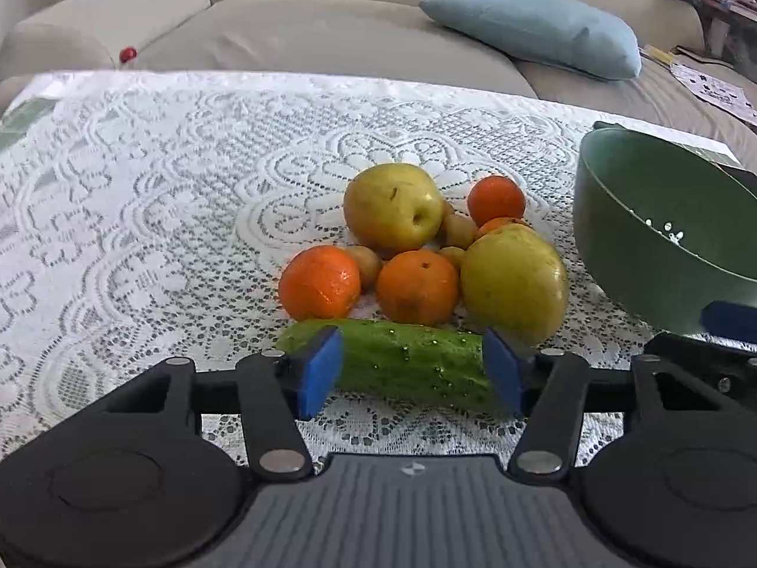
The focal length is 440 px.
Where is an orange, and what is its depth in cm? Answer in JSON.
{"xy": [320, 284], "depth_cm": 21.9}
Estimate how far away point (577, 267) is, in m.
0.319
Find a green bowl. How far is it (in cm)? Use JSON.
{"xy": [733, 252], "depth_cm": 31.4}
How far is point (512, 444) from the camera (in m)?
0.200
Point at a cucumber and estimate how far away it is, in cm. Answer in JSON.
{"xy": [411, 364], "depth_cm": 19.2}
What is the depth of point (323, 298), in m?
0.217
